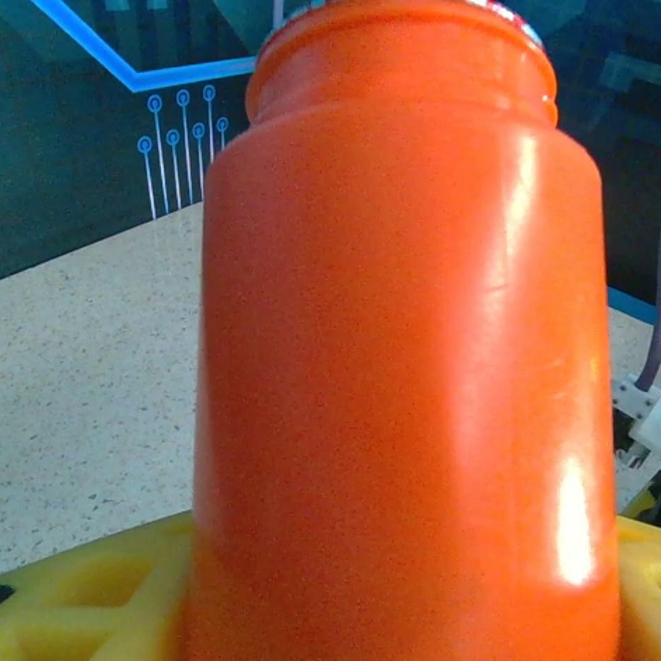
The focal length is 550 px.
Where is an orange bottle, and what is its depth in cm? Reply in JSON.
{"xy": [395, 352], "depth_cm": 4.9}
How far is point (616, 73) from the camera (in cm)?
57.4
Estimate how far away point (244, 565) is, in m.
0.05
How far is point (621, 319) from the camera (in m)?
0.62
